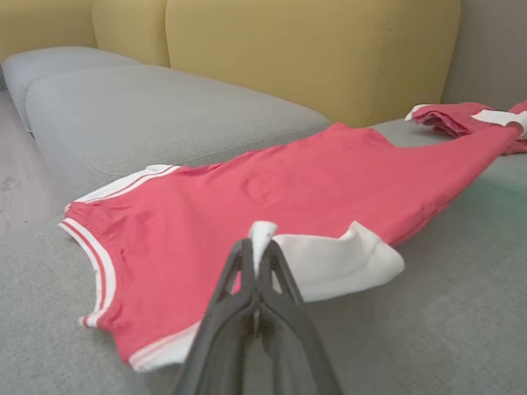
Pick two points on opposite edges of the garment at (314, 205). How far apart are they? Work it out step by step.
Physical size ≈ 36.9 cm
Endpoints: (97, 290), (517, 127)
Size in pixels = √((517 − 97)² + (290 − 127)²) = 451 px
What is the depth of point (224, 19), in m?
1.098
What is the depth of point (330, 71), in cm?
81.1
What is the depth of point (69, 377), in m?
0.196
